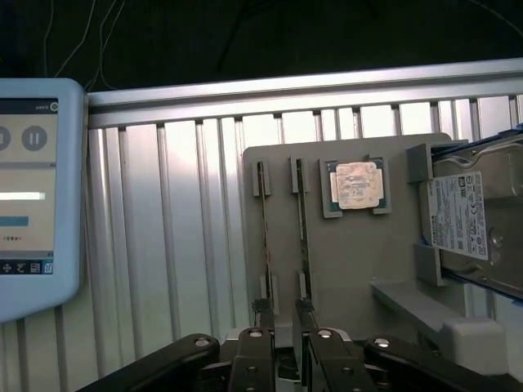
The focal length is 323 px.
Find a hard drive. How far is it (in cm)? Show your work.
Position in the image: (469, 216)
Endpoints: (470, 142), (470, 281)
Apparent span = 281 − 142 = 139 px
Real span ≈ 10.3 cm
Distance from the camera = focal length × real span ÷ apparent span = 323 × 10.3 ÷ 139 = 23.9 cm
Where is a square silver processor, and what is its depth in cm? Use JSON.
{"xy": [357, 184], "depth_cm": 30.2}
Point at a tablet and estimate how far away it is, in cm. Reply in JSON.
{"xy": [32, 188], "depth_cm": 29.6}
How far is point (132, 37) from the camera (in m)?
1.186
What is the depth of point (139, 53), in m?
1.180
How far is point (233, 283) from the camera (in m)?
0.323
